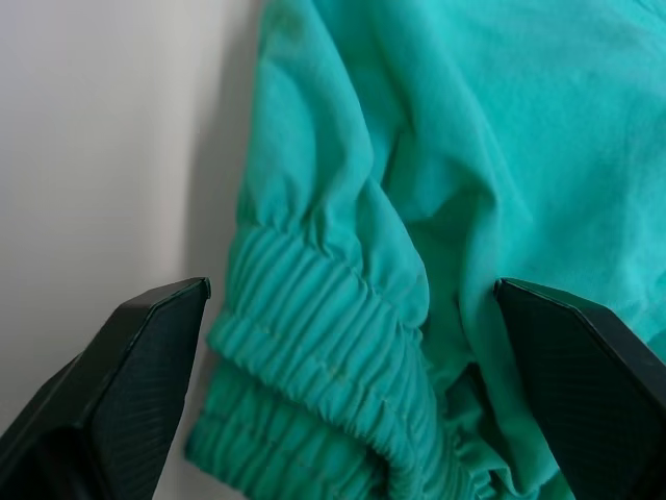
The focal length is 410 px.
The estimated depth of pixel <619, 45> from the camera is 5 inches.
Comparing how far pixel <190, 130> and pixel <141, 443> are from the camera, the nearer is pixel <141, 443>.
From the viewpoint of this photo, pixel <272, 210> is 3 inches away.
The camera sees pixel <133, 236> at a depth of 4 inches.
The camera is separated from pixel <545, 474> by 3 inches.
